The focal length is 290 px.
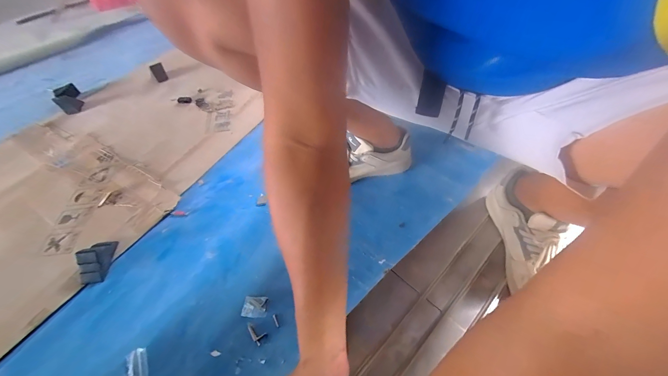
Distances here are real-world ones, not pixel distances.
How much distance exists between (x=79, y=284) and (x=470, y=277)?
0.710 m

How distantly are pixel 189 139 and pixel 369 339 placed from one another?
0.666 meters

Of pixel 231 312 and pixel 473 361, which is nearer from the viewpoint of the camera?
pixel 473 361

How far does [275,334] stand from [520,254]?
0.421 m

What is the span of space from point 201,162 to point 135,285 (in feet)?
1.034

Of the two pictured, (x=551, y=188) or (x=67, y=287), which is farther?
(x=67, y=287)

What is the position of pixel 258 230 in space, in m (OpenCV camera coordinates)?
(-0.154, 0.088, 0.585)

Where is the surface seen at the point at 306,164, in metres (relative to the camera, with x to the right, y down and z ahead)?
(-0.030, -0.025, 0.307)

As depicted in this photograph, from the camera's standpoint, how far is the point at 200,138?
2.565 feet

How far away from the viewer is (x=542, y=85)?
302 millimetres

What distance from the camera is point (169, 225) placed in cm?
61.5

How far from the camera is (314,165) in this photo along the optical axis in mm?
309

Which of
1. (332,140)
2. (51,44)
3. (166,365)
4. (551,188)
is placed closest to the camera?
(332,140)

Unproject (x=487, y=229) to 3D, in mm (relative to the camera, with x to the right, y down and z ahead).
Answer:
(303, 82, 562)

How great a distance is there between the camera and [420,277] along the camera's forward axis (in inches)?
20.37

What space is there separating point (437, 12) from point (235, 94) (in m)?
0.746

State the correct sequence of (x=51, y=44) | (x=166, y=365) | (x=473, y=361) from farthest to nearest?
(x=51, y=44), (x=166, y=365), (x=473, y=361)

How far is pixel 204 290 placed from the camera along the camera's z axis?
1.714 feet

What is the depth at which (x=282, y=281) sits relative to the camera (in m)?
0.523

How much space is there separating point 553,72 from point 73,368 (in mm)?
771

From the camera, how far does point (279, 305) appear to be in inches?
19.56

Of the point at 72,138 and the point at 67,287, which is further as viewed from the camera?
the point at 72,138

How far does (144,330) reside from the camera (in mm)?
479
